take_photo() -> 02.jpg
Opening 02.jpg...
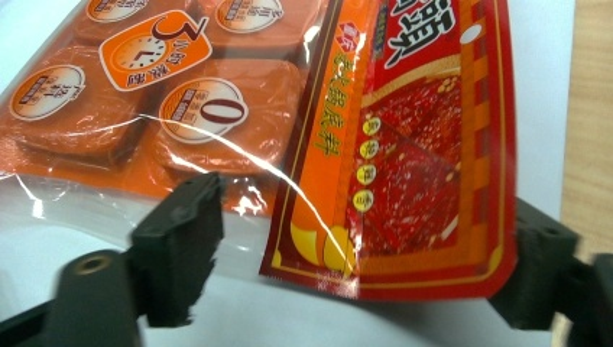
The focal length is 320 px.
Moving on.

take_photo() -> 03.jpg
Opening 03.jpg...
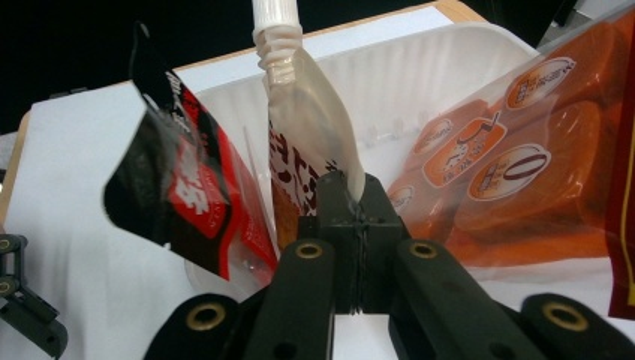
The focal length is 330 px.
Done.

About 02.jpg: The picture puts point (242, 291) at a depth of 12.2cm.
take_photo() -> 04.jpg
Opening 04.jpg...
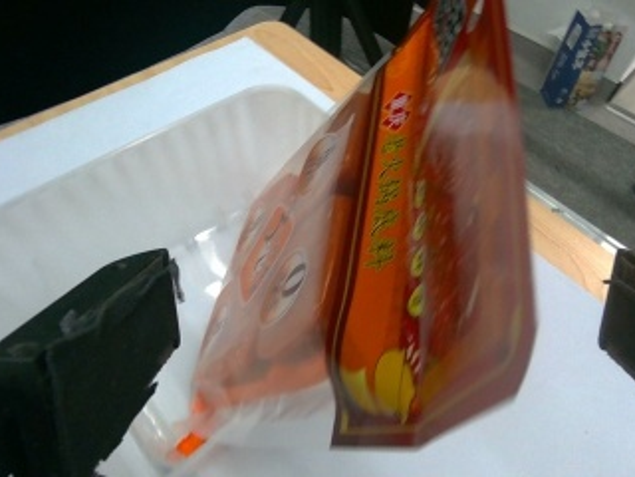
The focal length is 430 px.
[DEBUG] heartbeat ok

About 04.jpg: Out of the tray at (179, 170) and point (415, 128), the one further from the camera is the tray at (179, 170).
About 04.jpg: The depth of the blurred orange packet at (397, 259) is 12.7cm.
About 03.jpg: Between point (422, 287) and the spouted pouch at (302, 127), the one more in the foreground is point (422, 287).
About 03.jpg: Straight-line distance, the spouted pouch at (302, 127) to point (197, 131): 5.6cm.
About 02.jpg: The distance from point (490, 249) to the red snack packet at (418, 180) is 4.3cm.
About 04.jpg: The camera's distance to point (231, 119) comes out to 27.4cm.
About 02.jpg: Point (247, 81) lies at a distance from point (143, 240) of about 9.7cm.
